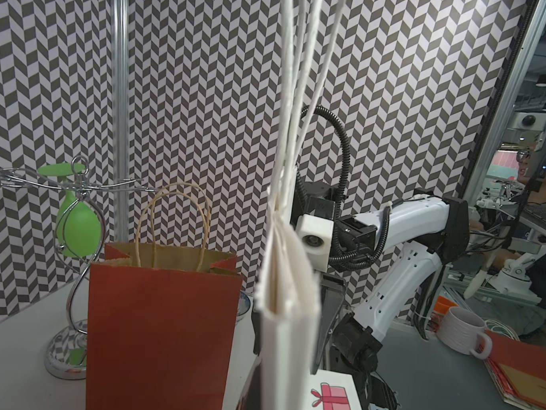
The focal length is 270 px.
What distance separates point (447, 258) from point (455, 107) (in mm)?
388

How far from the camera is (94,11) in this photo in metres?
0.644

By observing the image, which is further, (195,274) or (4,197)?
(4,197)

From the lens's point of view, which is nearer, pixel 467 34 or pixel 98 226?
pixel 98 226

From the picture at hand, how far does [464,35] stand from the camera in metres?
0.665

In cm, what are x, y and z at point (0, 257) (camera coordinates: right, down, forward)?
(-55.8, 10.2, 51.1)

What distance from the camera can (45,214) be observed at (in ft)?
1.961

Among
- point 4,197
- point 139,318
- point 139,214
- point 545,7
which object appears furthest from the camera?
point 139,214

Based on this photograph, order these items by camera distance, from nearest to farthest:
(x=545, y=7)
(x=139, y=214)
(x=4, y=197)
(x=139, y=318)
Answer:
(x=139, y=318)
(x=4, y=197)
(x=545, y=7)
(x=139, y=214)

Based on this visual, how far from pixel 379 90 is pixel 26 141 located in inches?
31.78

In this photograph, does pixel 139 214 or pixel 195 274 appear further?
pixel 139 214

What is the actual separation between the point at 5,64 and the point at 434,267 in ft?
2.794

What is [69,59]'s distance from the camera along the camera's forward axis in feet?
1.955

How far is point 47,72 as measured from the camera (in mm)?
551

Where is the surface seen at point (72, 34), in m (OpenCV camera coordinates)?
(-0.450, -0.355, 0.594)

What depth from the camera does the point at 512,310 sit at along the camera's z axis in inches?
43.45

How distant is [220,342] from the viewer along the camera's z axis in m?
0.398

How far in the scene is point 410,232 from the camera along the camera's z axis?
45.9 centimetres

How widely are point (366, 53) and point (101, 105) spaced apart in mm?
701

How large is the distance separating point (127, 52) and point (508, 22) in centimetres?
93.5

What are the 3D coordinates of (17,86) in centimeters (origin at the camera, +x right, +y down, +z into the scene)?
(-48.9, -21.0, 49.7)

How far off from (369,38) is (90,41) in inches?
26.72

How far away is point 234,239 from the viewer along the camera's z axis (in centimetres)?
84.7
